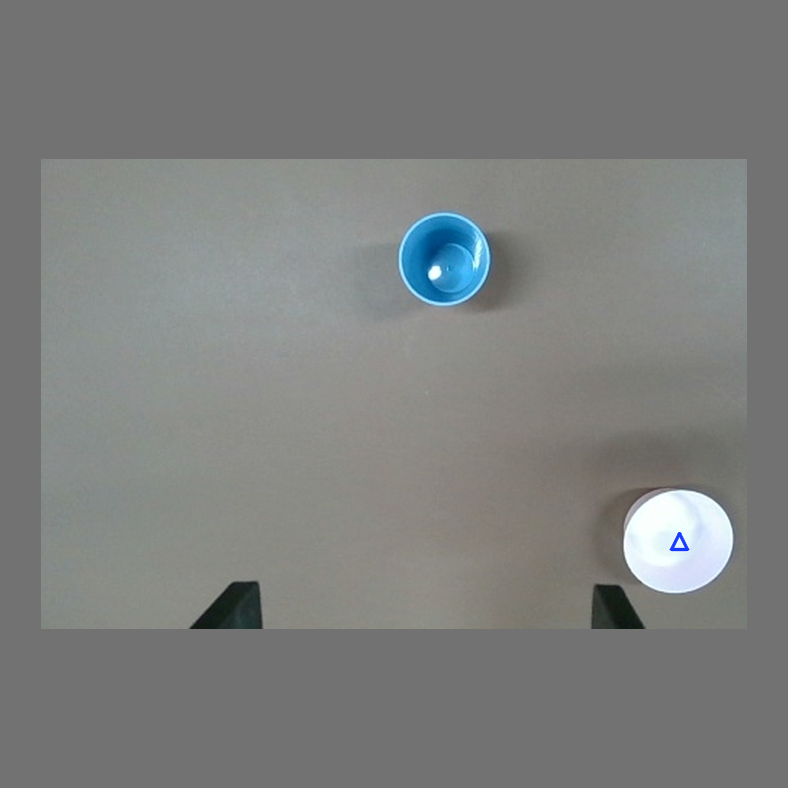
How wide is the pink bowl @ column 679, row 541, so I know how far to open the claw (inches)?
Somewhere near 4.8 inches.
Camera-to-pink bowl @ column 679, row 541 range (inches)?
Somewhere near 25.4 inches.
